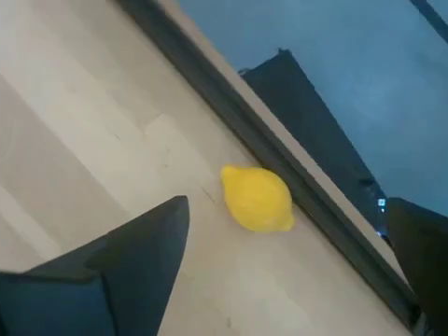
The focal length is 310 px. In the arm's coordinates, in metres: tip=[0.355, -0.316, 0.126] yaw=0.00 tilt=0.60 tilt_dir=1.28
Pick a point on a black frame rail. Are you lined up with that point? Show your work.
Black frame rail: pixel (264, 153)
Going straight down, the gripper lands at: (240, 225)
Gap right in the picture ~ 0.017 m
Gap up in the picture ~ 0.050 m
Picture right, in the arm's axes = (cos(yaw), sin(yaw)) = (cos(0.00), sin(0.00)) = (1.000, 0.000)
Picture up, in the arm's axes = (-sin(yaw), cos(yaw)) = (0.000, 1.000)
Move = gap right * picture right + gap up * picture up = 0.017 * (1.000, 0.000) + 0.050 * (0.000, 1.000) = (0.017, 0.050) m
Target = tip + move = (0.355, -0.316) + (0.017, 0.050) = (0.372, -0.266) m
Length of the move = sqrt(0.017**2 + 0.050**2) = 0.053 m
Lined up (within 0.02 m)? 0.053 >= 0.02, so no
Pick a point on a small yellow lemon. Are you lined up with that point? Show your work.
Small yellow lemon: pixel (257, 198)
Going straight down, the gripper lands at: (240, 225)
Gap right in the picture ~ 0.008 m
Gap up in the picture ~ 0.016 m
Picture right, in the arm's axes = (cos(yaw), sin(yaw)) = (cos(0.00), sin(0.00)) = (1.000, 0.000)
Picture up, in the arm's axes = (-sin(yaw), cos(yaw)) = (0.000, 1.000)
Move = gap right * picture right + gap up * picture up = 0.008 * (1.000, 0.000) + 0.016 * (0.000, 1.000) = (0.008, 0.016) m
Target = tip + move = (0.355, -0.316) + (0.008, 0.016) = (0.363, -0.300) m
Length of the move = sqrt(0.008**2 + 0.016**2) = 0.018 m
Lined up (within 0.02 m)? 0.018 < 0.02, so yes
